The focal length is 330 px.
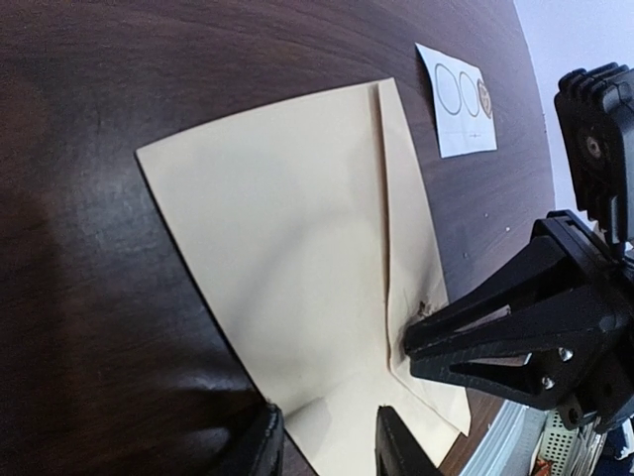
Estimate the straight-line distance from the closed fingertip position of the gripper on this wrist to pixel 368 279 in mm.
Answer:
53

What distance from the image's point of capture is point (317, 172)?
0.10 metres

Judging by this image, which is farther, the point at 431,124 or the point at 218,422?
the point at 431,124

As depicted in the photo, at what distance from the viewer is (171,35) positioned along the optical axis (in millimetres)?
71

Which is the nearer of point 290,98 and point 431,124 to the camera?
point 290,98

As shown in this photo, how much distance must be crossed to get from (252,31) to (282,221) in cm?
6.2

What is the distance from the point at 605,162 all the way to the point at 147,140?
133 millimetres

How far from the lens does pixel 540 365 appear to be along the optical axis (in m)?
0.12

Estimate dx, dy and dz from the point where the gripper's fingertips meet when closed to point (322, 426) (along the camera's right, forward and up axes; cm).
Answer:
(-0.2, 1.6, -1.1)

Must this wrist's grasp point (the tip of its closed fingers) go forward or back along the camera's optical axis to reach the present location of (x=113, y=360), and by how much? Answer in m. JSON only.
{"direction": "back", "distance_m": 0.029}

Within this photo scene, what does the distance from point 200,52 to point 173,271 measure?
2.36 inches

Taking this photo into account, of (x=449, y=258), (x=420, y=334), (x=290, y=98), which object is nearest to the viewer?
(x=290, y=98)

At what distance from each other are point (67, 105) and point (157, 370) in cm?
6.6

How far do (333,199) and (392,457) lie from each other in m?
0.08

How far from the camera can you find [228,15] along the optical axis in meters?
0.08

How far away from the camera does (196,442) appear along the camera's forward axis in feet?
0.25

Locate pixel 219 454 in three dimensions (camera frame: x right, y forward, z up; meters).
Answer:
(-0.031, 0.081, -0.060)

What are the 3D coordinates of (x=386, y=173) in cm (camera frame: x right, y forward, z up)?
(2.4, 13.0, 3.0)

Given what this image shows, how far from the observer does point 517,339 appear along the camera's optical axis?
104 mm

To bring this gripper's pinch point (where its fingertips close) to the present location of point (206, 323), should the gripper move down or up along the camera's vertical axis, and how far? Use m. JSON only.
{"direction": "up", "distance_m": 0.033}

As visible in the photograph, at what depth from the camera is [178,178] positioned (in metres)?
0.07

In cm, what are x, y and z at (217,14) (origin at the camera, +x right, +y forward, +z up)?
(-3.2, 8.0, 7.0)

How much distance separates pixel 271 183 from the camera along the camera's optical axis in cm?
9.4

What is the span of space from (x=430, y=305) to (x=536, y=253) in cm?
5.8

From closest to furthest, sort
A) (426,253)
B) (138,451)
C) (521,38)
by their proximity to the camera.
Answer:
1. (138,451)
2. (426,253)
3. (521,38)

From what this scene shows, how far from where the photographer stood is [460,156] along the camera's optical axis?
18.9 cm

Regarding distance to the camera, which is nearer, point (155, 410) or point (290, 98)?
point (155, 410)
